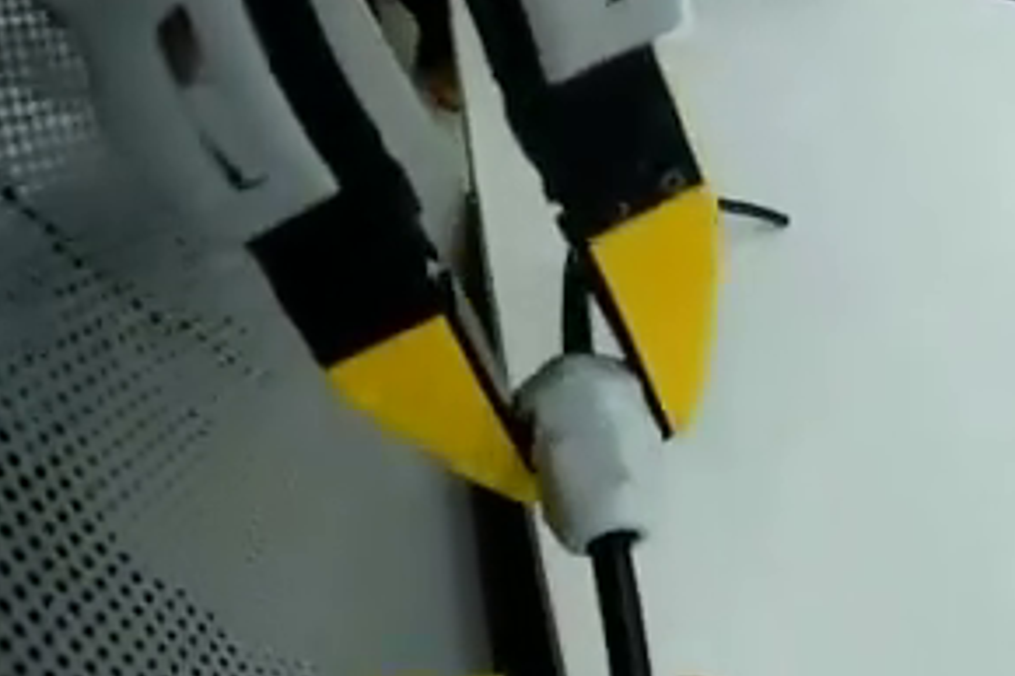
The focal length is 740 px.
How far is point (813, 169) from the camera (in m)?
0.388
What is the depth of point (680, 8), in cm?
8.7
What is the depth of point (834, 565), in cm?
26.2
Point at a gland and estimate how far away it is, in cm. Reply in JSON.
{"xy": [582, 453], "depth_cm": 10.5}
